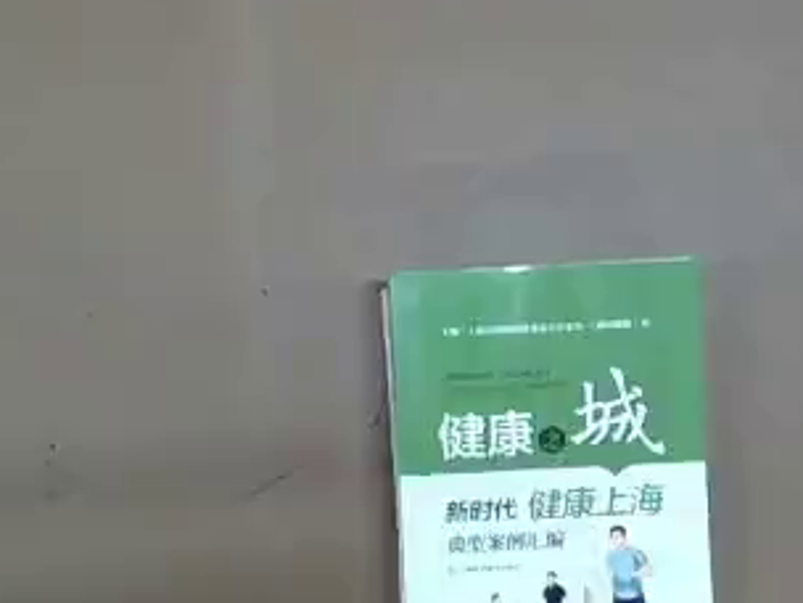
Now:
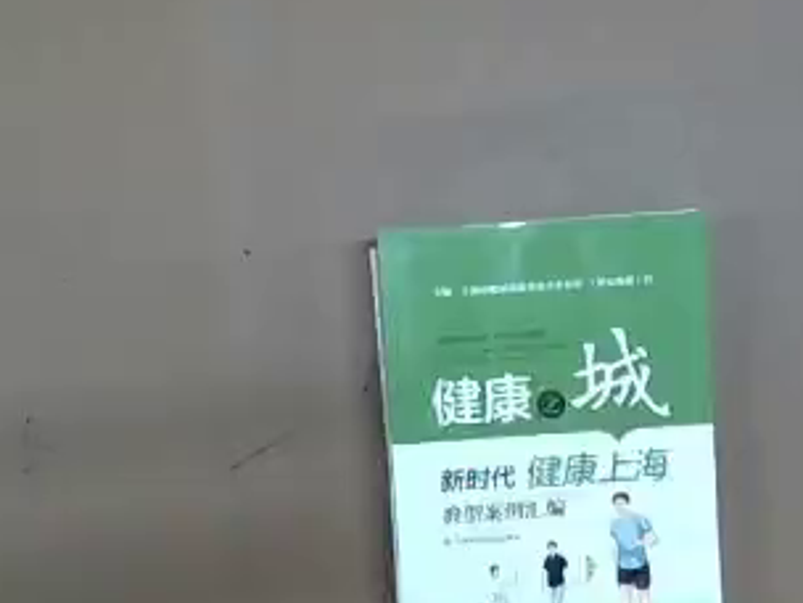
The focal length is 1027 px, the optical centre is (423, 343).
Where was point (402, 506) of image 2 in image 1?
[408, 536]
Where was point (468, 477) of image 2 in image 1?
[472, 508]
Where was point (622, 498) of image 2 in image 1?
[618, 531]
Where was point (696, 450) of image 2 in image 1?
[689, 486]
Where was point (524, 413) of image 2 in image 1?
[526, 448]
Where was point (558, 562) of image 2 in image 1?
[557, 591]
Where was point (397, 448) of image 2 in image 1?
[404, 480]
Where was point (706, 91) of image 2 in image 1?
[700, 145]
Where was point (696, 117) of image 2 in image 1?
[690, 170]
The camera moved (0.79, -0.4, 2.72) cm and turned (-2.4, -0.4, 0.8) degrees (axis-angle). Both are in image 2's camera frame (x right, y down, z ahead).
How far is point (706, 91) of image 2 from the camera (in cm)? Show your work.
In image 1: (700, 145)
Lens distortion: small
Corrected for the turn = (700, 145) rotated by (2.4, 0.4, -0.8) degrees = (707, 96)
Disparity in y = 96 - 91 = 5 px, too small to triangulate
Estimated depth ~ 57.7 cm
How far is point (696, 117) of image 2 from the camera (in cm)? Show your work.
In image 1: (690, 170)
Lens distortion: small
Corrected for the turn = (690, 170) rotated by (2.4, 0.4, -0.8) degrees = (697, 121)
Disparity in y = 121 - 117 = 4 px, too small to triangulate
Estimated depth ~ 57.7 cm
